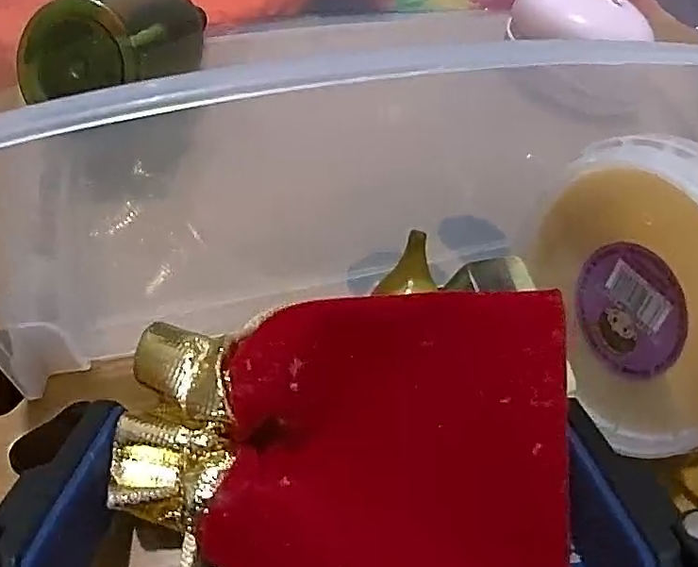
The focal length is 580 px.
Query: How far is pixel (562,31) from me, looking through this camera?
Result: about 186 millimetres
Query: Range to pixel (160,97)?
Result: about 76 millimetres
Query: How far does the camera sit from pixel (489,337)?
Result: about 100 millimetres
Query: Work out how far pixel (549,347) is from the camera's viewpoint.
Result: about 96 millimetres
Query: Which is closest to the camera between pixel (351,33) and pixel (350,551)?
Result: pixel (350,551)
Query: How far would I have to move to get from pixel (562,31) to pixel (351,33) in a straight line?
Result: about 88 millimetres
